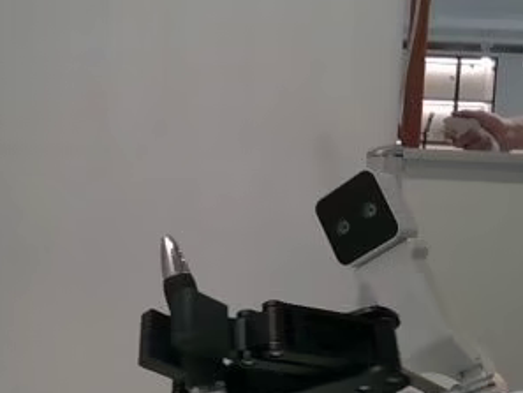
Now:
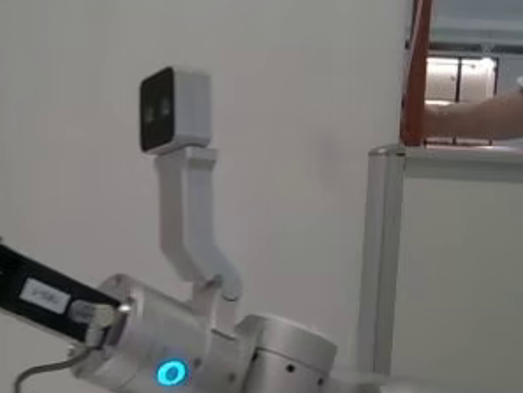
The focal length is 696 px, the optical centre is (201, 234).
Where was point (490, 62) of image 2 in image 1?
[489, 61]
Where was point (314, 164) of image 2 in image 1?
[312, 165]
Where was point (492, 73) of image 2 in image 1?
[491, 72]
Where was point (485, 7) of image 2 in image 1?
[483, 7]
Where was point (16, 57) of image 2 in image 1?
[14, 59]
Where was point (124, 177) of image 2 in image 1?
[122, 178]
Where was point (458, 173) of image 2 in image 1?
[457, 174]
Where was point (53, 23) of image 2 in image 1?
[51, 25]
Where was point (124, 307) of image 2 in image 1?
moved
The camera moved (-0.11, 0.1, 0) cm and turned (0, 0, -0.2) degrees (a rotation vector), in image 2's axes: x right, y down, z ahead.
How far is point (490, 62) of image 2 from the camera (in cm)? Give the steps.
Match in image 1: (489, 61)
Lens distortion: small
Without the rotation = (489, 61) rotated by (0, 0, 0.2) degrees = (490, 62)
Parallax in x = 490 - 490 = 0 px, too small to triangulate
Depth ≈ 428.9 cm
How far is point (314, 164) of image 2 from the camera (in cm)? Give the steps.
Match in image 1: (312, 165)
Lens distortion: small
Without the rotation = (312, 165) rotated by (0, 0, 0.2) degrees = (312, 165)
Parallax in x = 312 - 314 = -2 px, too small to triangulate
Depth ≈ 77.5 cm
